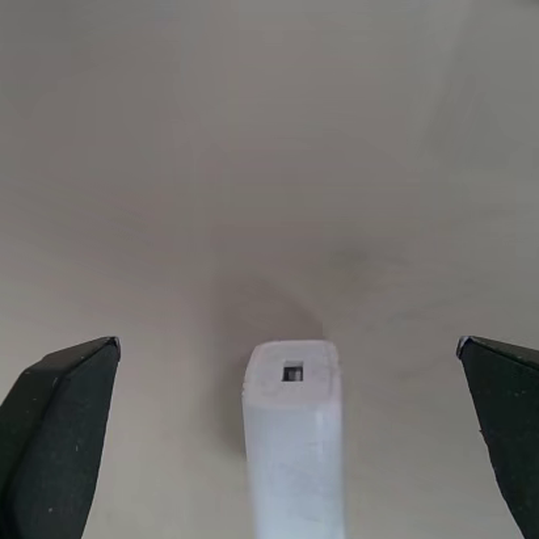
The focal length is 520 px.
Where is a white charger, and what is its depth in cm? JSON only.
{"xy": [291, 454], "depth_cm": 12.8}
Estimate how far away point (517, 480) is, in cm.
8.3
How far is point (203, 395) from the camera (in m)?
0.152
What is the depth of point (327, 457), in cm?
12.7
